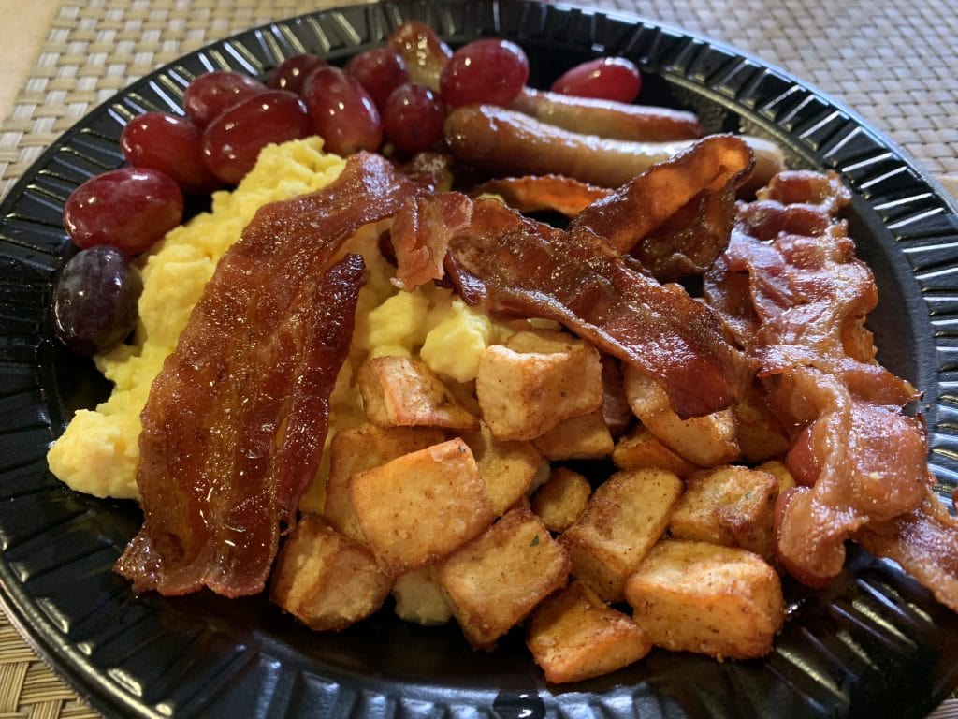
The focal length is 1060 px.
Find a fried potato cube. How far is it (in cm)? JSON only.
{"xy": [706, 599], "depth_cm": 17.9}
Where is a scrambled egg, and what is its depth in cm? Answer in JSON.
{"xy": [181, 287], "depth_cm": 22.2}
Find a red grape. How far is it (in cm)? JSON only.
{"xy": [123, 209], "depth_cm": 23.4}
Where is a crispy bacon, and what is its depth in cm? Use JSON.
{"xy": [254, 391], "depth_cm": 20.2}
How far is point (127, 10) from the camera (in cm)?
34.9
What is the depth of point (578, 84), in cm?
28.9
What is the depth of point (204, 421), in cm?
20.0
